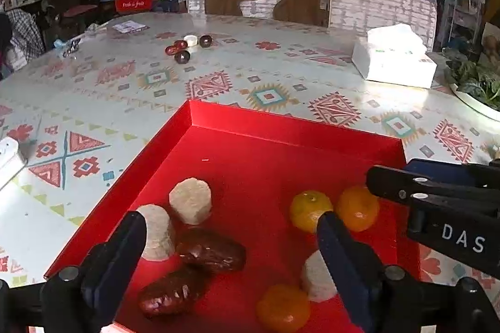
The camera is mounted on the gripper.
To get to the red tray @ x=255, y=160 in this view, which way must the tissue box @ x=380, y=64 slide, left or right?
Left.
is the tissue box @ x=380, y=64 left or right of the dark wrinkled date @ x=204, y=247 in this picture?
Right.
depth relative to the camera, the tissue box @ x=380, y=64 vs the dark wrinkled date: farther or closer?
Farther.
Is the red tray @ x=255, y=160 down or up from the dark wrinkled date, going by the image?
Up.
Answer down or up: on screen, which way is the dark wrinkled date from the tissue box @ x=380, y=64?
Down.
Camera-relative depth: does the red tray @ x=255, y=160 move closer or farther to get to the dark wrinkled date?
Closer.
